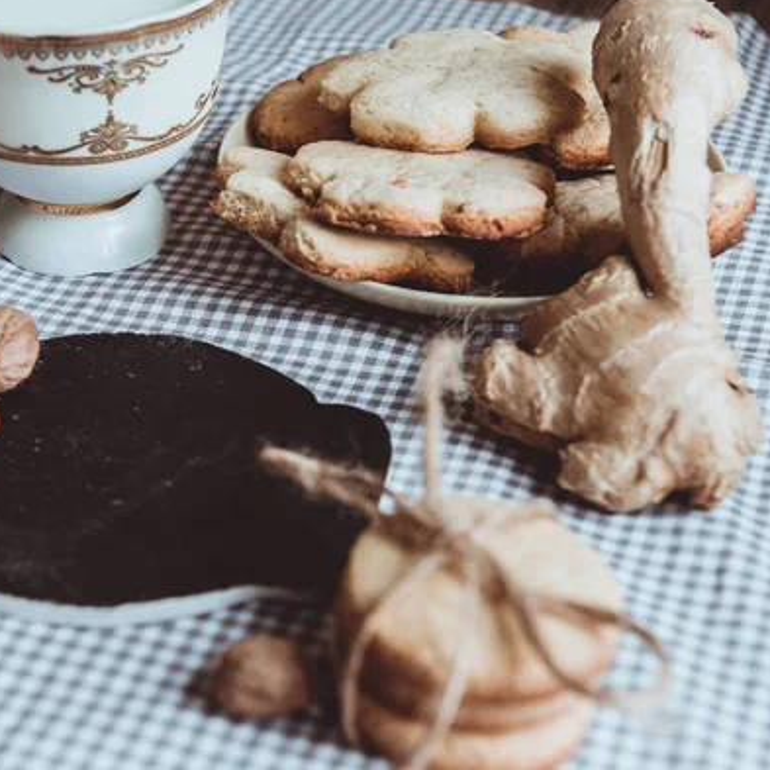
[request] How wide do my fingers need to spread to hold the walnut near column 263, row 678 in inches?
[reply] Maybe 1.0 in.
